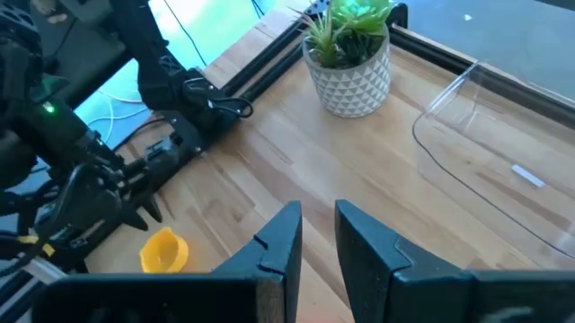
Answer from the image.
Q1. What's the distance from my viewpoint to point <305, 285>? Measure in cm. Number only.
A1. 42.9

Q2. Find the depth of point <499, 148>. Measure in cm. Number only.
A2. 43.4

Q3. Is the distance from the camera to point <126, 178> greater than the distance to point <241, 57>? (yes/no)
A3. no

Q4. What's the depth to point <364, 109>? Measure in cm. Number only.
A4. 50.2

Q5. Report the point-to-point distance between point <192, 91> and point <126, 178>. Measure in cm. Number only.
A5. 20.5

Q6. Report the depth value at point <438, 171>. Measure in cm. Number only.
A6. 44.6

